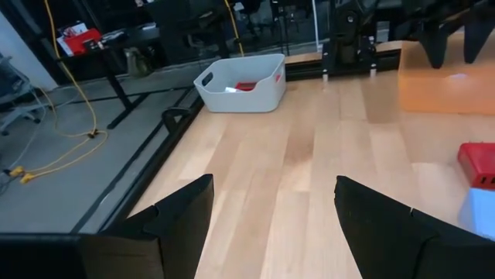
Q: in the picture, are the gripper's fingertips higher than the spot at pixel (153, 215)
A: Yes.
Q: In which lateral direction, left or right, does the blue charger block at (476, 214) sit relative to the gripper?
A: Right.
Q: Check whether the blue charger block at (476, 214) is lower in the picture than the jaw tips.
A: Yes.
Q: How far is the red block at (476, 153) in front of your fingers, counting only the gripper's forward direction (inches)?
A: Roughly 7.6 in.
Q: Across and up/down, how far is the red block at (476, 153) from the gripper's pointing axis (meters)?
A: Right: 0.274 m, down: 0.065 m.
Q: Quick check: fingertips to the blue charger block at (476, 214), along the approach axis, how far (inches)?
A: Roughly 4.1 in.
